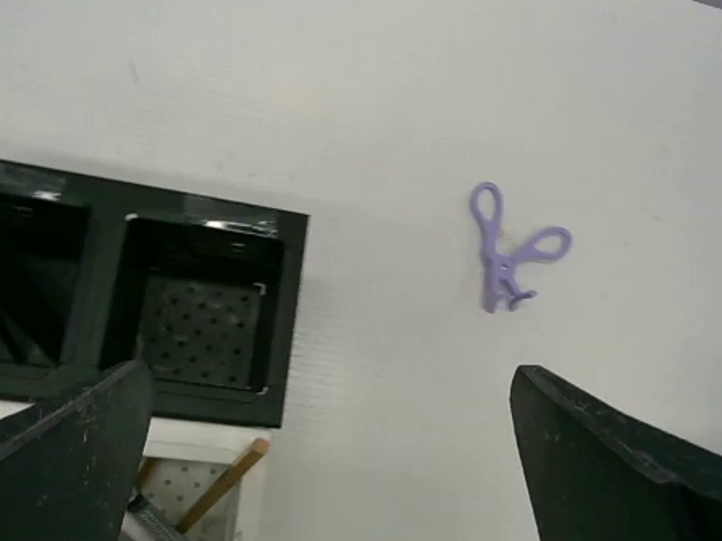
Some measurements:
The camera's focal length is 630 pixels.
In a list sorted by increasing x-coordinate, would an object exactly at the image centre come after or before the tan stick at (226, 483)?
After.
If the tan stick at (226, 483) were knocked straight sideways toward the farther of the photo's left and right edges, which edge would it head for, right or left?
Right.
